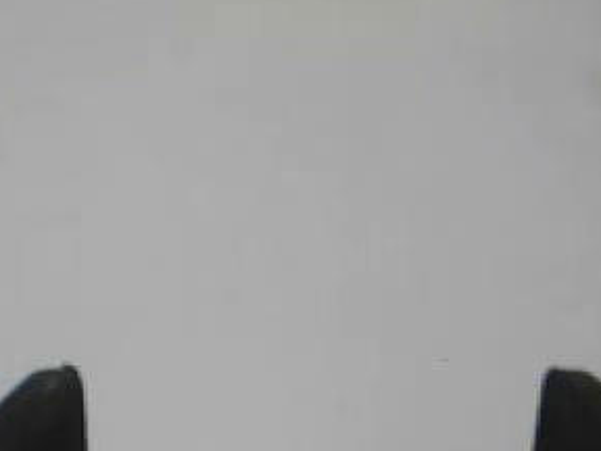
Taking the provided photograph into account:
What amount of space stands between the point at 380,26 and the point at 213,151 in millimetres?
119

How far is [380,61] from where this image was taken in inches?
19.77

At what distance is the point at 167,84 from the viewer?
488 millimetres

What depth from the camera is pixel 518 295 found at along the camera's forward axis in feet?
1.368

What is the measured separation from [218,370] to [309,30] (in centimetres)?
20.0

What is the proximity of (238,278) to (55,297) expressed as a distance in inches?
2.90

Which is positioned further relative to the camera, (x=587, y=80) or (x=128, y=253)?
(x=587, y=80)

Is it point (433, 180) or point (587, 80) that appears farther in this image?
point (587, 80)

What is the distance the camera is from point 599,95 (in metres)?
0.491

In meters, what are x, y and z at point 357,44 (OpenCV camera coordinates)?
(0.029, -0.090, 0.509)

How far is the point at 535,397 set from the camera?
15.30 inches

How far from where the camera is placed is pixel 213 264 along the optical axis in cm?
42.3

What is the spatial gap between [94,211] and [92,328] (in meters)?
0.059

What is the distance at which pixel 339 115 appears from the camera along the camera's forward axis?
478 mm

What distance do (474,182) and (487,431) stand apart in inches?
4.71

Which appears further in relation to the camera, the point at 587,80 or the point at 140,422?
the point at 587,80

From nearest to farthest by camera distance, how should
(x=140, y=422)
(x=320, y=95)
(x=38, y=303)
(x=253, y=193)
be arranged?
(x=140, y=422) < (x=38, y=303) < (x=253, y=193) < (x=320, y=95)

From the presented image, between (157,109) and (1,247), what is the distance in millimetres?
100

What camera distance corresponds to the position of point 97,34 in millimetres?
510

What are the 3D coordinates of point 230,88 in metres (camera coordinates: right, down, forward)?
(-0.033, -0.066, 0.487)

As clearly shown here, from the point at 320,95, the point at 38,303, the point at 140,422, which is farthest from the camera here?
the point at 320,95

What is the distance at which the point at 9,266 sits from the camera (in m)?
0.420

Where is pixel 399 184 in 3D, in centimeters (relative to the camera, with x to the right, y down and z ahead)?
(4.4, -1.8, 45.3)
